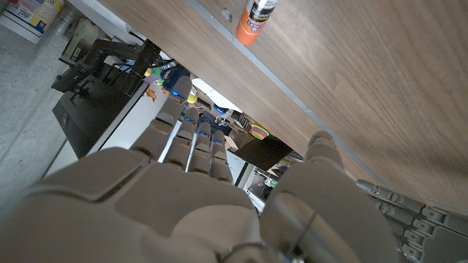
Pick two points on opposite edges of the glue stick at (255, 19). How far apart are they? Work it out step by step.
Actual span: about 2.4 cm
Edge pixels: (243, 12), (263, 24)
Apparent span = sqrt((263 - 243)^2 + (24 - 12)^2) = 23 px
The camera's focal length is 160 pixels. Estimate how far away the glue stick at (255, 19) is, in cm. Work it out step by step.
Distance = focal length * actual span / apparent span = 160 * 2.4 / 23 = 16.7 cm
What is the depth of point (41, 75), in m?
0.962
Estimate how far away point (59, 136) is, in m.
1.566
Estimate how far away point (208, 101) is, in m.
0.937
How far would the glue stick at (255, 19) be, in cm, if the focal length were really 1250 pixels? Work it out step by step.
Distance = focal length * actual span / apparent span = 1250 * 2.4 / 23 = 130.4 cm
